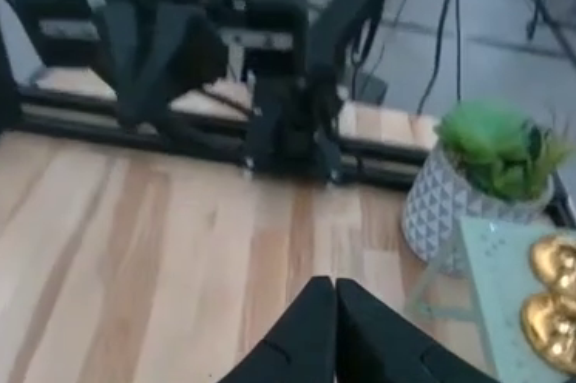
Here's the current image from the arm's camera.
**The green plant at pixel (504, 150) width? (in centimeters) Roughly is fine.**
About 12 cm, judging by the image.

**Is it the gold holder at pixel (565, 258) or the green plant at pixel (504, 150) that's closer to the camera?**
The gold holder is closer.

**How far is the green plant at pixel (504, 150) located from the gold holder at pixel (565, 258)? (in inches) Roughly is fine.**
They're about 6 in apart.

